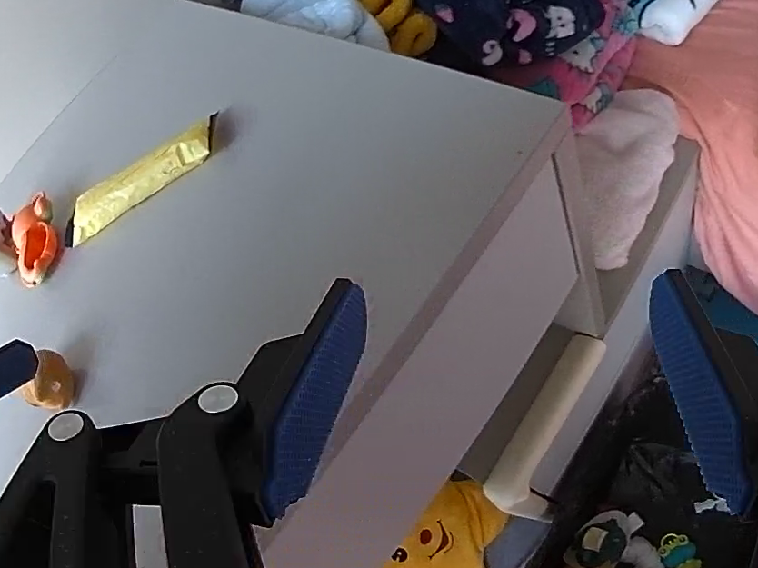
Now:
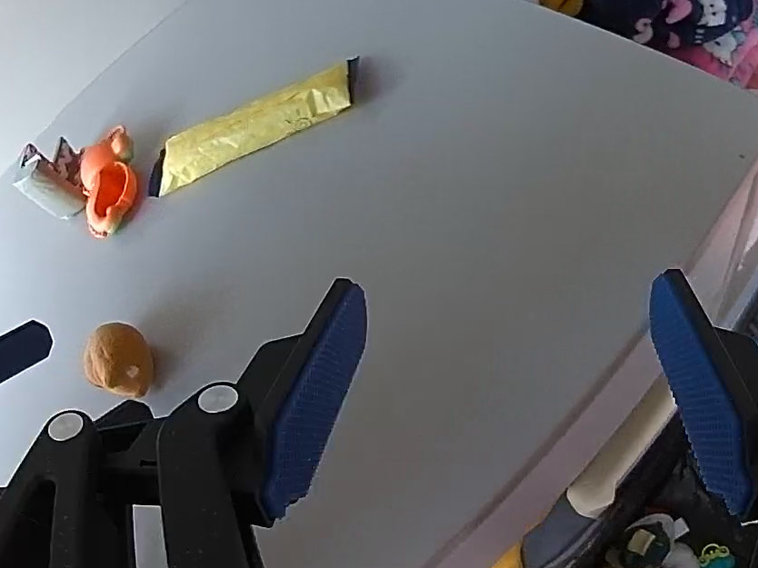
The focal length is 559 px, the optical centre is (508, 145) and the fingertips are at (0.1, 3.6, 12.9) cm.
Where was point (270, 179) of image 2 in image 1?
[156, 225]
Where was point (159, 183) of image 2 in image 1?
[72, 235]
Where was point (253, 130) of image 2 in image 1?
[138, 183]
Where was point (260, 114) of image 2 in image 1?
[142, 169]
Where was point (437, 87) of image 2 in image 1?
[279, 130]
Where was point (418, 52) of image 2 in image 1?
[268, 101]
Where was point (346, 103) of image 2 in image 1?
[207, 151]
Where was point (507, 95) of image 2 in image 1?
[332, 129]
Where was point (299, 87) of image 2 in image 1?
[171, 142]
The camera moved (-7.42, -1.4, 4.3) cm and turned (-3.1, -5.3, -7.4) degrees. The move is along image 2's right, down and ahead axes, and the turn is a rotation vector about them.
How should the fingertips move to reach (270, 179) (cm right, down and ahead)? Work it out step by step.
Same point in image 1: (156, 225)
Lens distortion: too large to triangulate
Depth by eye ≈ 28.9 cm
Right of the camera ≈ -13.2 cm
Down from the camera ≈ 1.9 cm
Offset = (right, down, depth) − fingertips = (-13.2, 1.9, 28.9) − (0.1, 3.6, 12.9) = (-13.3, -1.7, 16.0) cm
Would closing now pinch that exact spot? no
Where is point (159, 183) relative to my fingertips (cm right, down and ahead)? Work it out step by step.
Same point in image 1: (72, 235)
Lens distortion: too large to triangulate
Depth by eye ≈ 29.2 cm
Right of the camera ≈ -21.2 cm
Down from the camera ≈ 2.3 cm
Offset = (right, down, depth) − fingertips = (-21.2, 2.3, 29.2) − (0.1, 3.6, 12.9) = (-21.3, -1.3, 16.3) cm
Would closing now pinch that exact spot? no
